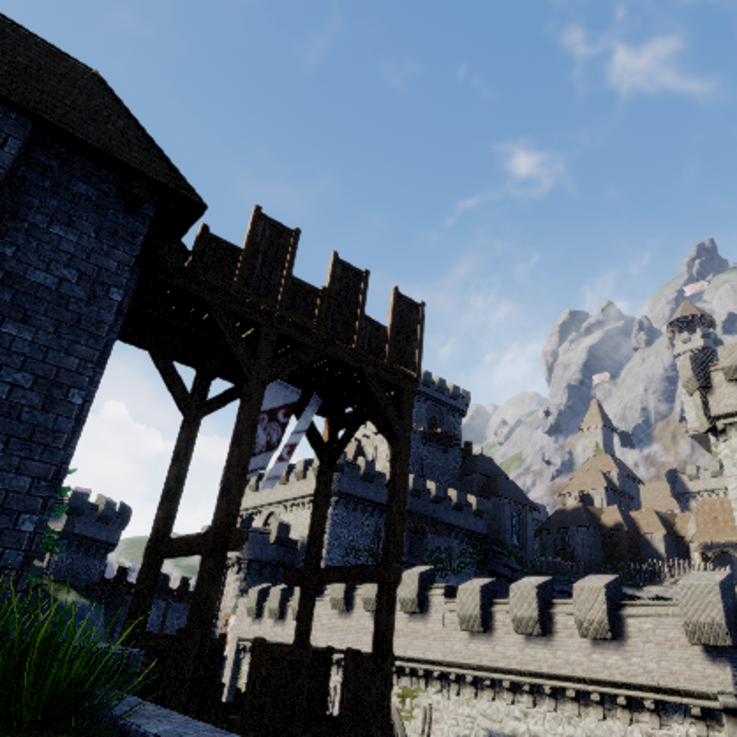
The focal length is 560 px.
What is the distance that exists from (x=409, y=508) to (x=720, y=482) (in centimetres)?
4892

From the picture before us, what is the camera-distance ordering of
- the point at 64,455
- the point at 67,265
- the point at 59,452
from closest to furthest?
1. the point at 59,452
2. the point at 67,265
3. the point at 64,455

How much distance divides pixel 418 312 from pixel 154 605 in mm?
48632

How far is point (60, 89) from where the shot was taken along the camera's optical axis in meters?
8.31

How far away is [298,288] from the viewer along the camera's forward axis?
12.1 meters

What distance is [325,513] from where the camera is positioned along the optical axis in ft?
47.4

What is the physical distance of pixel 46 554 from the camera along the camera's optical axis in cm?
4548

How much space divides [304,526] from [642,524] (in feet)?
139

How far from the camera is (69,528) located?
150ft

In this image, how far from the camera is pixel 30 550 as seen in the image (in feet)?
25.5

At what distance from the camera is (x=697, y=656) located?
18.8m

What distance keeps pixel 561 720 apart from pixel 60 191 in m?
24.2

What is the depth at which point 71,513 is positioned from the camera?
4602 cm

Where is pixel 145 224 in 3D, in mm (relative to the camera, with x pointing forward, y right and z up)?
(8153, -3260, 2111)

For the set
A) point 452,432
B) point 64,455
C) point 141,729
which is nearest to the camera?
point 141,729

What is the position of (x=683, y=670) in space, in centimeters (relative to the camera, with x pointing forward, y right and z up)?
(1899, 1029, -984)

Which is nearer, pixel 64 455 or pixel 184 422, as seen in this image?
pixel 64 455

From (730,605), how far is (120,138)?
21.4 m

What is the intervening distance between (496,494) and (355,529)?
67.0 feet

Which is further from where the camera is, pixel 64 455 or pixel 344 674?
pixel 344 674

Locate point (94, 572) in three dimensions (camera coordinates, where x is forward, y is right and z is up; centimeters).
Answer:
(4833, -2290, -1689)

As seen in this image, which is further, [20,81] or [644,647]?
[644,647]

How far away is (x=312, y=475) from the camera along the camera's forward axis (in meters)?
52.7
